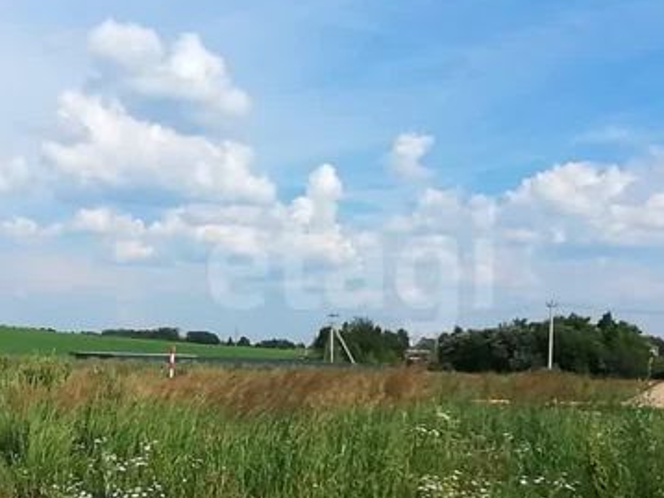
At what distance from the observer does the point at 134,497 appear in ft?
31.2

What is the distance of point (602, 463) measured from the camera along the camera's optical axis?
28.2 ft

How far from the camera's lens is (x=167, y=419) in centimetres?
1349

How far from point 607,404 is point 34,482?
23.3 feet

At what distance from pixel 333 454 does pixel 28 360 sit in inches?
553

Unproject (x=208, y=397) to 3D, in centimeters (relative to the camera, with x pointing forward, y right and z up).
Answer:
(1649, -185, -223)

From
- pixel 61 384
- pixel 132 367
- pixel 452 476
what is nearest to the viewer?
pixel 452 476

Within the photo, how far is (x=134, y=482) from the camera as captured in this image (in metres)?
10.2

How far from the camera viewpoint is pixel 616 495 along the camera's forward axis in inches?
315

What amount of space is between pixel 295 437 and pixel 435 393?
6.28 metres

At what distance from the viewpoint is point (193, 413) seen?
14.4 meters

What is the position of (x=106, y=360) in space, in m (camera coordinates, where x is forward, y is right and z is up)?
(27.24, -5.55, -2.77)

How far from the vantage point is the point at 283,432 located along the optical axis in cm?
1183

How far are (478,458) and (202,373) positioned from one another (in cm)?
949

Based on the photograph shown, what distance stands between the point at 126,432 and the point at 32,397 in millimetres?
4921

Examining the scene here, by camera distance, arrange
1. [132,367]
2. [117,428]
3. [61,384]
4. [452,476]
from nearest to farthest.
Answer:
[452,476], [117,428], [61,384], [132,367]

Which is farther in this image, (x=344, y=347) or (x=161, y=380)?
(x=344, y=347)

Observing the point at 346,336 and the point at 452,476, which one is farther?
the point at 346,336

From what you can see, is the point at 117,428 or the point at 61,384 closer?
the point at 117,428

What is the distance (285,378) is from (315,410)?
2.82 m

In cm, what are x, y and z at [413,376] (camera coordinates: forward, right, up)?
(1778, 132, -208)

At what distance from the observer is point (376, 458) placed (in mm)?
10356

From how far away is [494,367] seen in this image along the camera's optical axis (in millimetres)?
45242
